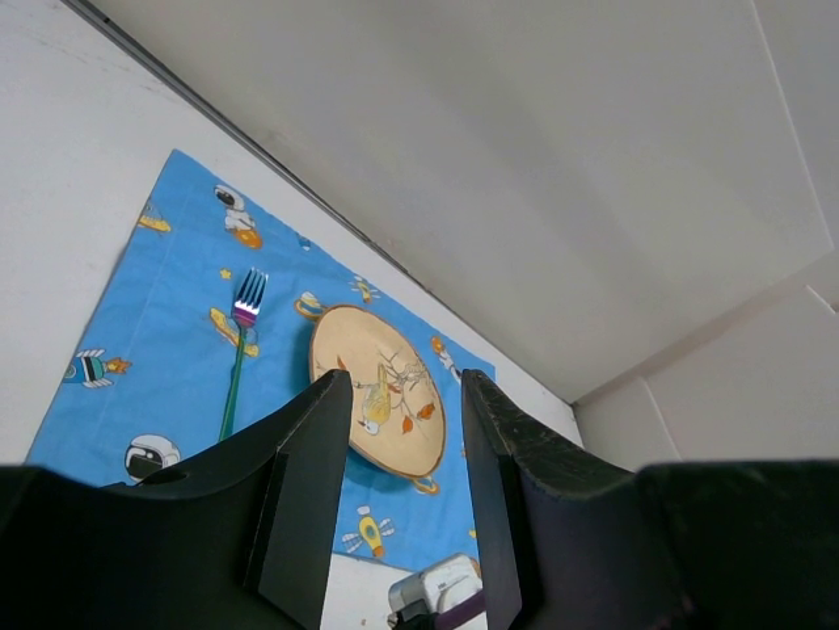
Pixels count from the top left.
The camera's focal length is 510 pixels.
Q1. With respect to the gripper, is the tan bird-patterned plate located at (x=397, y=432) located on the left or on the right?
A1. left

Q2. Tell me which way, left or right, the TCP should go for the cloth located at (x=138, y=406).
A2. left

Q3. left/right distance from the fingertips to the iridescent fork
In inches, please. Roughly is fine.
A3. left: 6 inches

